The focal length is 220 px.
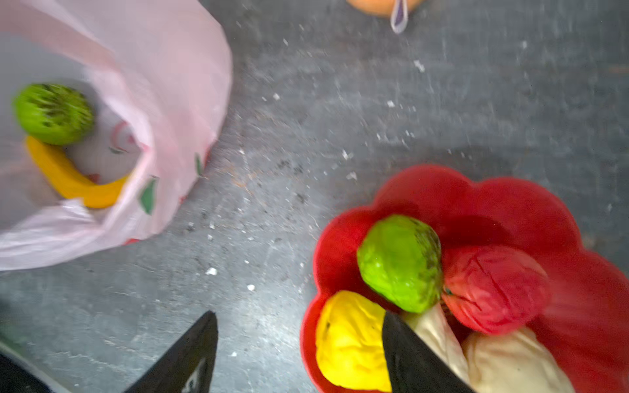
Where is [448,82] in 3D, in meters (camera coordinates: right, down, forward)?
(0.167, -0.121, 0.249)

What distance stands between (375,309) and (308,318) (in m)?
0.06

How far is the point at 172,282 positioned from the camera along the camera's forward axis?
10.76 inches

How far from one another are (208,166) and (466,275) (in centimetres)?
28.9

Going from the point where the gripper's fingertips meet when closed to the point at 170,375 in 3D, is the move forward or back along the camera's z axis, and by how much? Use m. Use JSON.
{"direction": "back", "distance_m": 0.032}

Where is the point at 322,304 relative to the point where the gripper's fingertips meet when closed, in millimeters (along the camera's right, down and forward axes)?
(20, 43, 108)

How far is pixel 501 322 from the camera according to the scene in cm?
16.5

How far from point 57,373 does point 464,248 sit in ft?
1.64

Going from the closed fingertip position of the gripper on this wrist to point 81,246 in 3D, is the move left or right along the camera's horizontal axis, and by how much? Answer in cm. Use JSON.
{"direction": "left", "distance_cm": 16.8}

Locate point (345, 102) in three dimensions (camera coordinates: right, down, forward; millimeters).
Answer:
(52, -105, 264)

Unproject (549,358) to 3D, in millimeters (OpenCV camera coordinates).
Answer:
(190, 115, 168)

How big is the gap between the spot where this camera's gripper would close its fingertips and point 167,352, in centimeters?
4.8

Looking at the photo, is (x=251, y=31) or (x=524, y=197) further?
(x=251, y=31)

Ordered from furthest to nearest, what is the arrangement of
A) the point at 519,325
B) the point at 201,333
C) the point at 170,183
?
1. the point at 170,183
2. the point at 519,325
3. the point at 201,333

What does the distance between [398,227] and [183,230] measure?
249mm

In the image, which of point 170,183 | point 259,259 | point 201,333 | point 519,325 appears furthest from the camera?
point 259,259

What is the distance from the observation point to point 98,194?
0.28 meters

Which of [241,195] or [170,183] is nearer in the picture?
[170,183]

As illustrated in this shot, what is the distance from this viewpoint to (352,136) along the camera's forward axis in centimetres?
25.9

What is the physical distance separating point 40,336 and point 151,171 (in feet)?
1.04

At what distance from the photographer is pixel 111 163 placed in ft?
1.01

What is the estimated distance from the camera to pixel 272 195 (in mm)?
266

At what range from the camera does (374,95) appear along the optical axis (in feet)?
0.85

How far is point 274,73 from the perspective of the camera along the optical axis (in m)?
0.28

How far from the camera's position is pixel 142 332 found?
273 millimetres

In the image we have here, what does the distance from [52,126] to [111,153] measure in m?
0.06

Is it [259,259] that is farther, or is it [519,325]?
[259,259]
